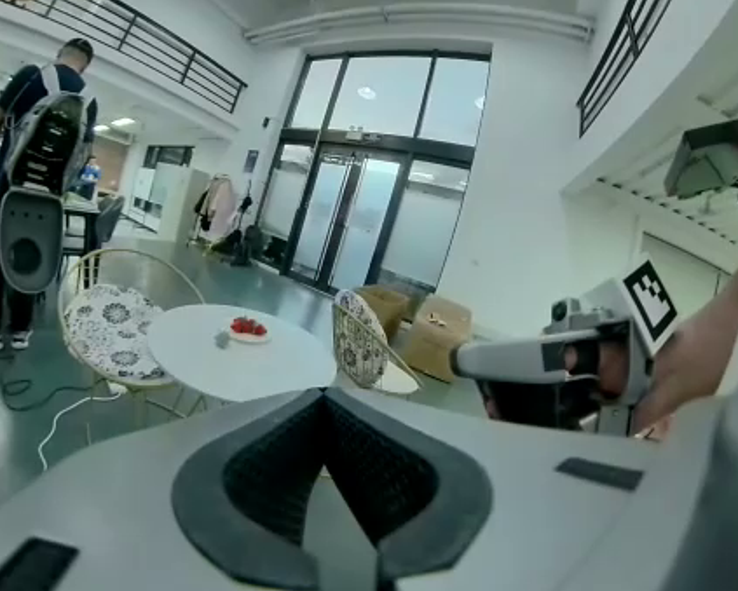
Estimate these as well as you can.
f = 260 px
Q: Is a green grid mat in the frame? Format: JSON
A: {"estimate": false}
